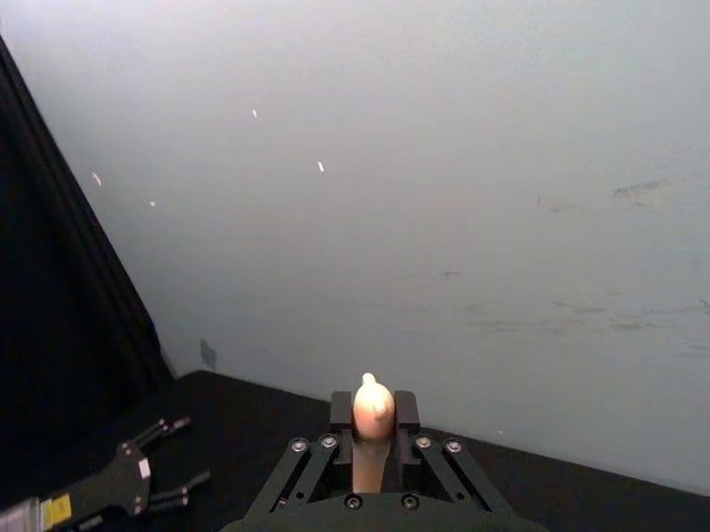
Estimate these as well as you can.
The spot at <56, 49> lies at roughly 0.767 m from the camera.
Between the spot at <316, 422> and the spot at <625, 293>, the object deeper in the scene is the spot at <316, 422>.
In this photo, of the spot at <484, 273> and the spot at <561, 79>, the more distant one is the spot at <484, 273>.
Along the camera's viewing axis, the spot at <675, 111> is 0.292 m out.
